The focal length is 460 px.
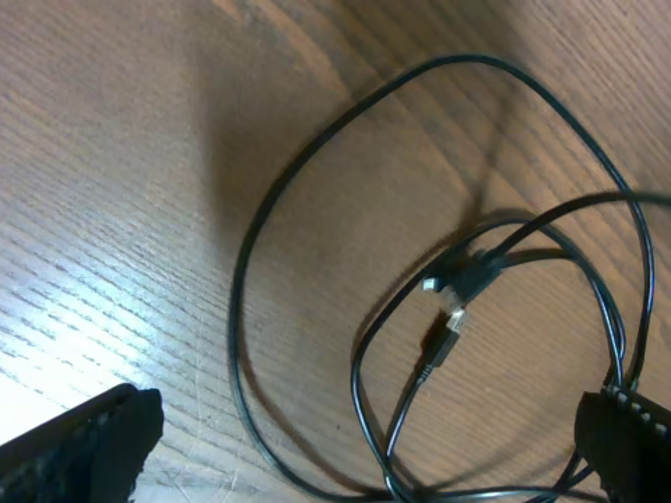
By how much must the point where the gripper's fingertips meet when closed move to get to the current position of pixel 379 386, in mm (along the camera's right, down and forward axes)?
(16, 37, 141)

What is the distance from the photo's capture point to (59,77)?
188 millimetres

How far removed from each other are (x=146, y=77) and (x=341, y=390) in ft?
0.56

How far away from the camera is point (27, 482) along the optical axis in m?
0.07

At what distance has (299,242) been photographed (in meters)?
0.22

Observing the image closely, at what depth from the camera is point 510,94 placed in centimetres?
23.4

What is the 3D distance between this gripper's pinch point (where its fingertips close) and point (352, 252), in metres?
0.13

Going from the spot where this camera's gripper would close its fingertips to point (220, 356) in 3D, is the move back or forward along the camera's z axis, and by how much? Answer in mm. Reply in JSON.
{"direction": "forward", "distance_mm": 121}

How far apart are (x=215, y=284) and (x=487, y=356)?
0.495ft

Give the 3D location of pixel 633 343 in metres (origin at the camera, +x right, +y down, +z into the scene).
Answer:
(0.190, 0.059, 0.273)

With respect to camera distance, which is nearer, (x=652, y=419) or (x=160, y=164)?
(x=652, y=419)

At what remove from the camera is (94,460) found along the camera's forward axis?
8.2cm

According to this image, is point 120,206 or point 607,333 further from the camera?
point 607,333

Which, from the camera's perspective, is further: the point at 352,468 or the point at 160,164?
the point at 352,468

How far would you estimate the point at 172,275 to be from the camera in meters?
0.21

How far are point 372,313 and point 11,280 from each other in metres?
0.15

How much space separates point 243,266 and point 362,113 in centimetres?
9.1

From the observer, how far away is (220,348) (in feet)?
0.71

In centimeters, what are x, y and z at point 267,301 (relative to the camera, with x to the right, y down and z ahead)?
(-3.1, 2.3, 21.7)

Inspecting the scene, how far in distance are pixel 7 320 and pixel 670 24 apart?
0.38 meters

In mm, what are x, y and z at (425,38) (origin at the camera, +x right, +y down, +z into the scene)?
(45, -105, 220)

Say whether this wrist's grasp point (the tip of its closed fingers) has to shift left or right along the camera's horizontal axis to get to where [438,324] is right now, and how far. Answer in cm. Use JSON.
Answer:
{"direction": "right", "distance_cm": 4.8}

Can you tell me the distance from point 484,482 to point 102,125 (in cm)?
27.0

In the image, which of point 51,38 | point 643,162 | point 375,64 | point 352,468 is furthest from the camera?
point 643,162

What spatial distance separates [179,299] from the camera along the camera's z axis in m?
0.21

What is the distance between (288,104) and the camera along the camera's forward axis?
0.21 m

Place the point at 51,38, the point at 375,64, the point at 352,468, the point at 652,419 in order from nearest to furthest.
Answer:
the point at 652,419 → the point at 51,38 → the point at 375,64 → the point at 352,468
